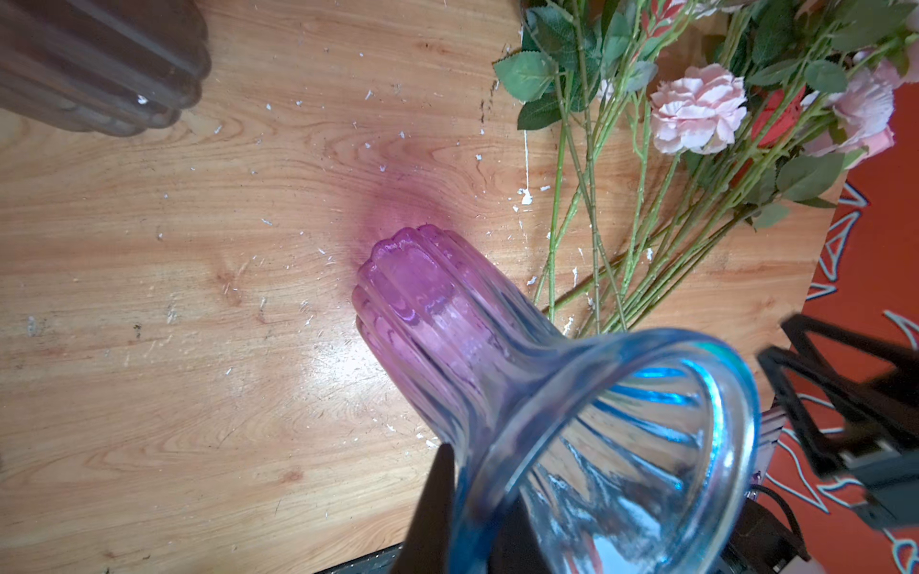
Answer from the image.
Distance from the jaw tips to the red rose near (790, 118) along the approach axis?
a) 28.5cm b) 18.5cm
a)

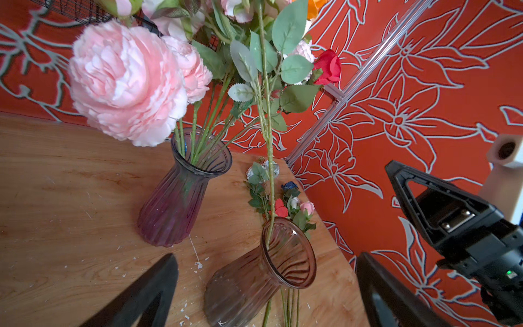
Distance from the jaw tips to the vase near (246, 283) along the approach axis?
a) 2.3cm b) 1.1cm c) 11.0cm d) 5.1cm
c)

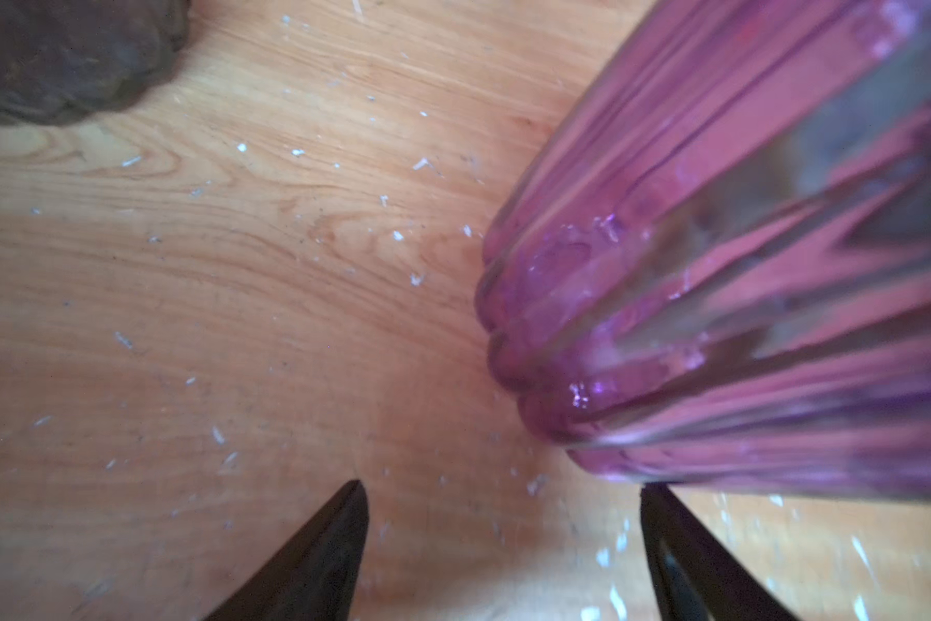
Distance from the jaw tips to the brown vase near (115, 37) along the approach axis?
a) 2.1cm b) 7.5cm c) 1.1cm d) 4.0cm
b)

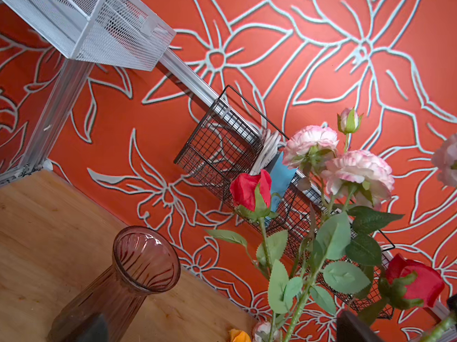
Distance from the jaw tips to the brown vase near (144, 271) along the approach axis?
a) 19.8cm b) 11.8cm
a)

